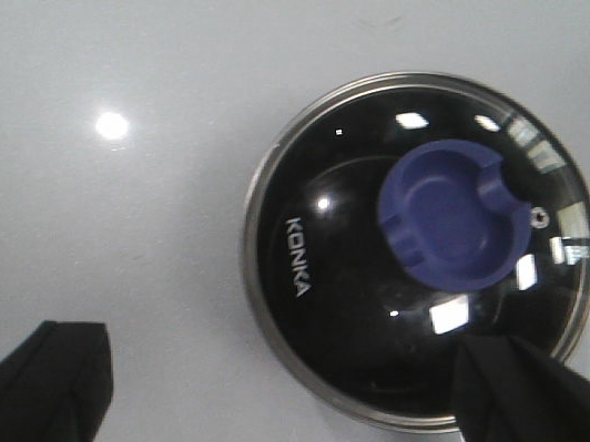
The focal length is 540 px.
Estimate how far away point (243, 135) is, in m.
0.358
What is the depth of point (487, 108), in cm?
27.4
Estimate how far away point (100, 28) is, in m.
0.367
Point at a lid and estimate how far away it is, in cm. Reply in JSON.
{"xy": [419, 215], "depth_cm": 21.4}
